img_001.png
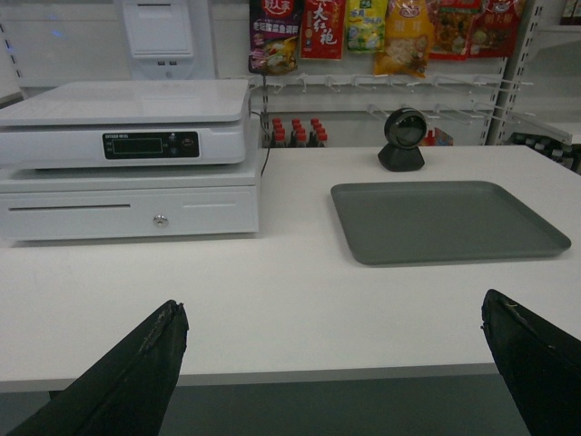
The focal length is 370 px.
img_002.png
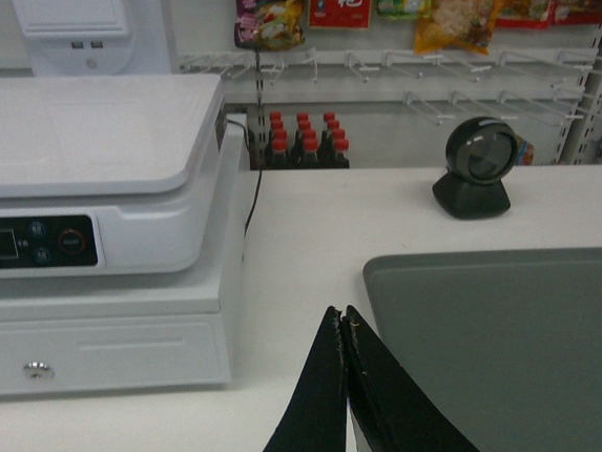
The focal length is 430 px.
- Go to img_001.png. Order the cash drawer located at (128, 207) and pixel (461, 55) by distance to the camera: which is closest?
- the cash drawer located at (128, 207)
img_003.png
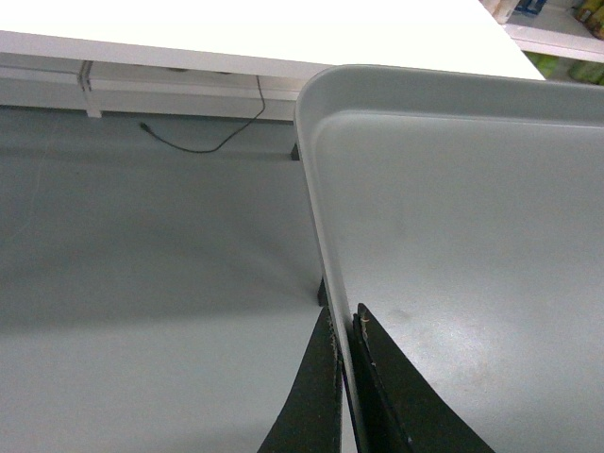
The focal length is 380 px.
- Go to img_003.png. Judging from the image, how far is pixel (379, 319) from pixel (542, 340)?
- 0.054 m
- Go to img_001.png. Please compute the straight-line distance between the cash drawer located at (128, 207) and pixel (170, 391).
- 0.508 m
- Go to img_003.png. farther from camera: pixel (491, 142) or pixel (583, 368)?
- pixel (491, 142)
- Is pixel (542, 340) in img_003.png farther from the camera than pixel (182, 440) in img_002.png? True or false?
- false
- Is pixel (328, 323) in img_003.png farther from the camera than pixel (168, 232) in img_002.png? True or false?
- false
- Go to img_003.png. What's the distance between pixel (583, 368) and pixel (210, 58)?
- 0.372 m
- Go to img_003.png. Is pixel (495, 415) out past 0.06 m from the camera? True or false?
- true
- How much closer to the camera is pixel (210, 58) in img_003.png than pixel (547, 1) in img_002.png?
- 0.647 m
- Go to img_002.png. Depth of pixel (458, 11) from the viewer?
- 0.995 m
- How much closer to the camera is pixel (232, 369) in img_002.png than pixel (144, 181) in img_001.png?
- 0.147 m
